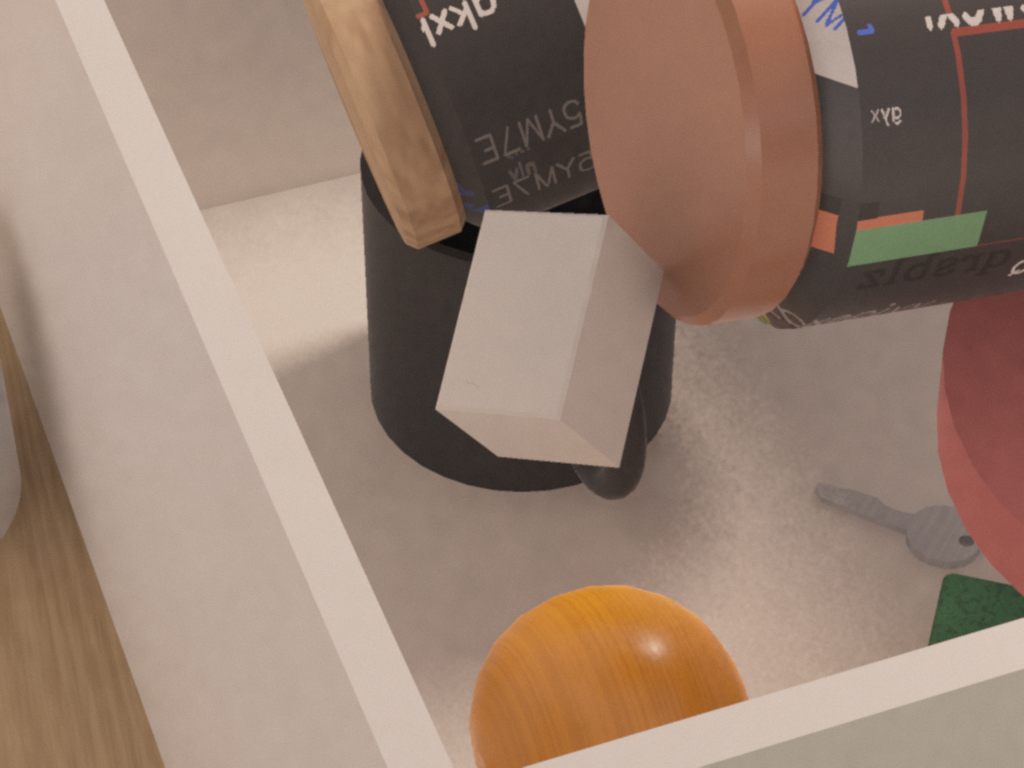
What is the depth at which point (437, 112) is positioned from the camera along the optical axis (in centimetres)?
60.5

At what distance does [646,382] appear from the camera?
69.7 cm

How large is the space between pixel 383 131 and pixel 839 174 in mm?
156

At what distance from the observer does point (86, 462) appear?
640 mm

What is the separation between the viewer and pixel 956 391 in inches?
21.79

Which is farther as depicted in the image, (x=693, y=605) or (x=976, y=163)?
(x=693, y=605)

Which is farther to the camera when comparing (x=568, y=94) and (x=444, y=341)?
(x=444, y=341)

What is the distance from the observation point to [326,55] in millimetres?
647

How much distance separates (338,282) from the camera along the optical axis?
762 mm

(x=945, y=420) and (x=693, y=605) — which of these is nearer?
(x=945, y=420)

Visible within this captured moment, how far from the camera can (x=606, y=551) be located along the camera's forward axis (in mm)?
687

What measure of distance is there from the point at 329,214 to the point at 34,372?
4.48 inches

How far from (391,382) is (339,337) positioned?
50 mm

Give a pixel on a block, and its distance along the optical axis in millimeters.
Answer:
(551, 337), 486 millimeters

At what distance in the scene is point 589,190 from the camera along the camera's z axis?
637mm

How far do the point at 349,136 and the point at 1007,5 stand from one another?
0.334 meters

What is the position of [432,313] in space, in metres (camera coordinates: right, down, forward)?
(-0.020, -0.018, 0.668)

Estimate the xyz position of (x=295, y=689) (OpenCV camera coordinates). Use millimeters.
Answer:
(-34, 48, 423)
